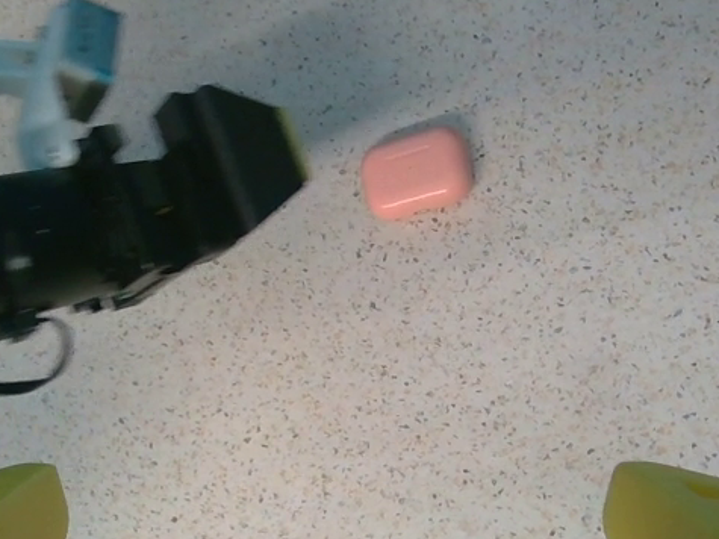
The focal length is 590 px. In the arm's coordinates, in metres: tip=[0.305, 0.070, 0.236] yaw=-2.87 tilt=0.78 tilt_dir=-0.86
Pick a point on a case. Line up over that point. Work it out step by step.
Case: pixel (417, 173)
Going straight down, the gripper lands at: (510, 435)
Offset right in the image ≈ -0.035 m
Offset up in the image ≈ 0.136 m
Image right, in the arm's axes = (cos(yaw), sin(yaw)) = (cos(-2.87), sin(-2.87)) = (-0.963, -0.268)
Image up, in the arm's axes = (-sin(yaw), cos(yaw)) = (0.268, -0.963)
Move = offset right * image right + offset up * image up = -0.035 * (-0.963, -0.268) + 0.136 * (0.268, -0.963) = (0.070, -0.122) m
Target = tip + move = (0.305, 0.070) + (0.070, -0.122) = (0.375, -0.052) m
Length of the move = sqrt(0.070^2 + (-0.122)^2) = 0.141 m
Lined up already (within 0.02 m)? 0.141 >= 0.02, so no
